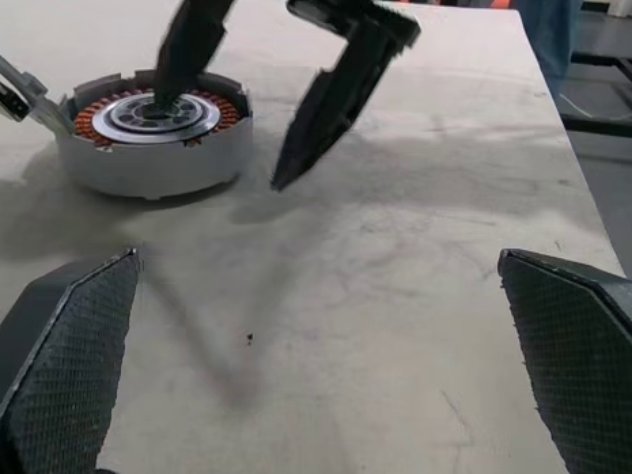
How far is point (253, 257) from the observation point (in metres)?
0.21

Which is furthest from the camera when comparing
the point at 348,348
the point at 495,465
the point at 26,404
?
the point at 348,348

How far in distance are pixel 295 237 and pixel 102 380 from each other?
144mm

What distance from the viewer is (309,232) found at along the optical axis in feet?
0.74

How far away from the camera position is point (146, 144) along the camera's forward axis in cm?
22.5

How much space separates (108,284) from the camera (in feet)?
0.28

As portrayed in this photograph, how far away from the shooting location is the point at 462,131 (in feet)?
1.06

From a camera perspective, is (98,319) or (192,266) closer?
(98,319)

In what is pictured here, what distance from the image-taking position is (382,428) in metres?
0.15

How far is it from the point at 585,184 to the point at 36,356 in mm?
275

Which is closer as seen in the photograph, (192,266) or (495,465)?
(495,465)

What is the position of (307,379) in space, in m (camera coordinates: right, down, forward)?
(-0.003, 0.043, 0.163)

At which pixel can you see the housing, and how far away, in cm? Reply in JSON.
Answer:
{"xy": [152, 151], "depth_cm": 21.8}

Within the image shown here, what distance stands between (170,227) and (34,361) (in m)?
0.16

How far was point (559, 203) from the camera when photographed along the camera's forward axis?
0.26 m

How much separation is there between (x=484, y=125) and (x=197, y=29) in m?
0.18

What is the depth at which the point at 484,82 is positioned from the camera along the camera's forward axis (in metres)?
0.39

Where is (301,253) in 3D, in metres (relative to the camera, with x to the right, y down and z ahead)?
(-0.006, 0.007, 0.213)
